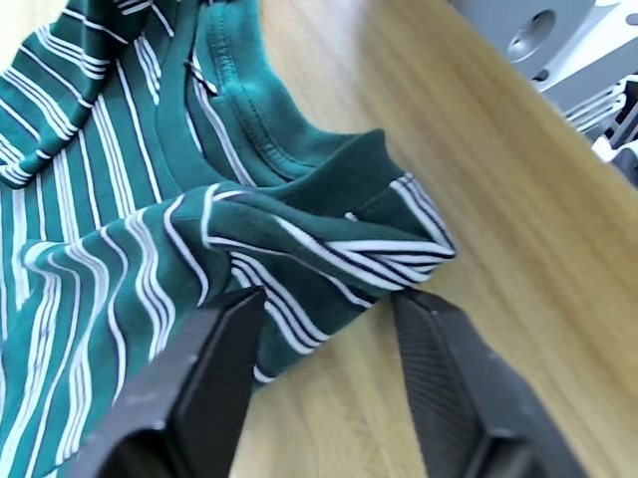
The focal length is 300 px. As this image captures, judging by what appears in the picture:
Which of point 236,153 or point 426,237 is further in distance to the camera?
point 236,153

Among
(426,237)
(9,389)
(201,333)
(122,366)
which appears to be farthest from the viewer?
(9,389)

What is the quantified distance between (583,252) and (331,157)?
0.270 feet

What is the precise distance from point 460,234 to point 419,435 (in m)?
0.06

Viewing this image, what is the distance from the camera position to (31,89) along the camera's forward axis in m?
0.19

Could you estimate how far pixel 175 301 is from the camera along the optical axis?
0.376 ft

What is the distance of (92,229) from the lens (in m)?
0.16

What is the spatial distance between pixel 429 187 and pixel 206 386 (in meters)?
0.09

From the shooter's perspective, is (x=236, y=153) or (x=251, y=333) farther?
(x=236, y=153)

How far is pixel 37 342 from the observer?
0.15 meters

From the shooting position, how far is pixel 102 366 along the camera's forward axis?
0.12 meters

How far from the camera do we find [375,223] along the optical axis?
0.10 metres

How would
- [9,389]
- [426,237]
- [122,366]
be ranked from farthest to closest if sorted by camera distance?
[9,389]
[122,366]
[426,237]

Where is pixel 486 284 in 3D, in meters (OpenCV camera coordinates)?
(0.052, 0.008, 0.096)

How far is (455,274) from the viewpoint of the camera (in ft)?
0.33

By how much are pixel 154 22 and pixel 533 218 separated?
0.22m

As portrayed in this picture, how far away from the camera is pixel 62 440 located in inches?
5.02

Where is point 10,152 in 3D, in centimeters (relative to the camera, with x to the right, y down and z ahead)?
(-20.0, -6.8, 18.9)

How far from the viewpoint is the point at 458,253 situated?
100 millimetres

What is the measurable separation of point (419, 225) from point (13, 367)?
216 mm

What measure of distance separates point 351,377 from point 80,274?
0.13 m

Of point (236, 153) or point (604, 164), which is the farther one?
point (236, 153)

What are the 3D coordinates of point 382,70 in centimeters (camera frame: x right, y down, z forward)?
(2.4, -7.7, 12.2)
